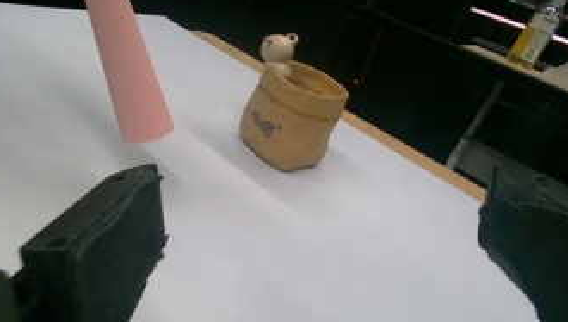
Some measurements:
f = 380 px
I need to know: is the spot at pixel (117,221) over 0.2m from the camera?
no
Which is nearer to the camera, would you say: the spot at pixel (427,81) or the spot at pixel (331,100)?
the spot at pixel (331,100)
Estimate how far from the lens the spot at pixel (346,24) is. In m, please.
1.61m
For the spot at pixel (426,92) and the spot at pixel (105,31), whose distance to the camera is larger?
the spot at pixel (426,92)
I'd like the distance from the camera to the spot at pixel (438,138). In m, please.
1.65m
